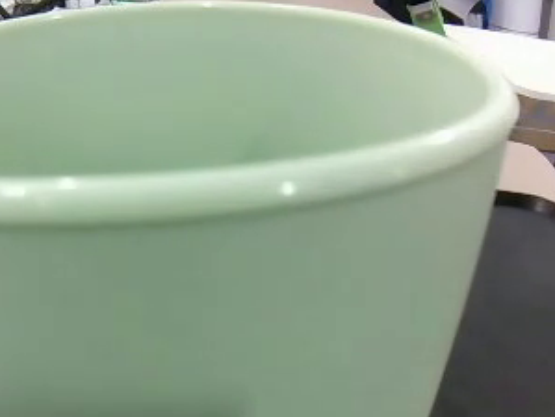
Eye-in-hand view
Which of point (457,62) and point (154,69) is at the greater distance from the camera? point (154,69)
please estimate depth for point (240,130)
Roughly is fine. About 12 cm.
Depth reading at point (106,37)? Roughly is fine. Maybe 11 cm.
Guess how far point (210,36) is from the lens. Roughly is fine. I'd estimate 12 cm.
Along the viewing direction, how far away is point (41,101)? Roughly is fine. 11 cm, roughly.
